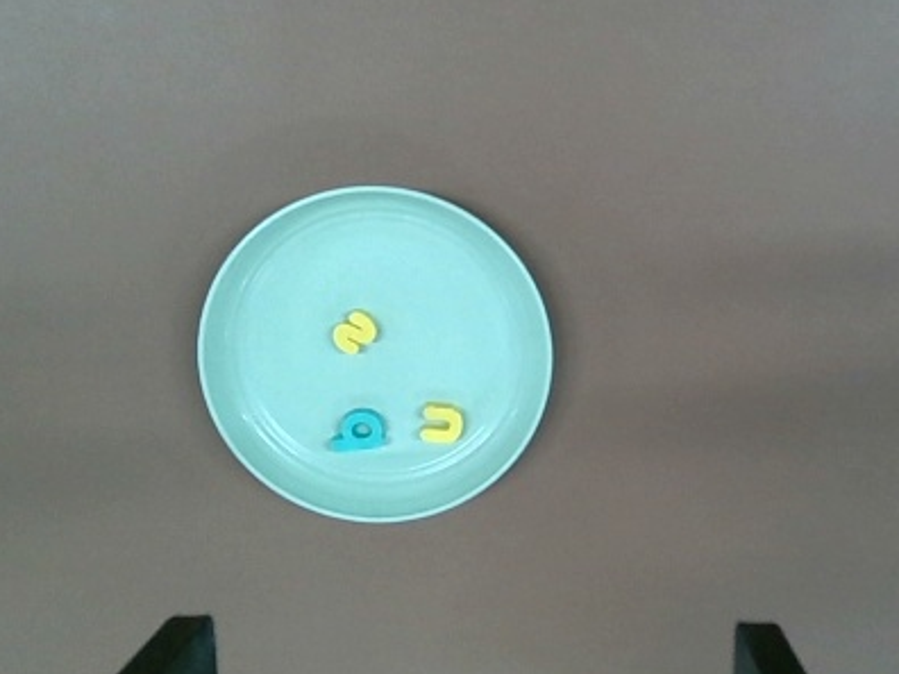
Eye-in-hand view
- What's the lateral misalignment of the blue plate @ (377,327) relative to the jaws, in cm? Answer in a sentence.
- The lateral move that lines the hand up with the blue plate @ (377,327) is 8.1 centimeters left.
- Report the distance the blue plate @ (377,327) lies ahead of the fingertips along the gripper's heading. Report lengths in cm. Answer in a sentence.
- The remaining forward travel before the fingers are even with the blue plate @ (377,327) is 35.6 centimeters.
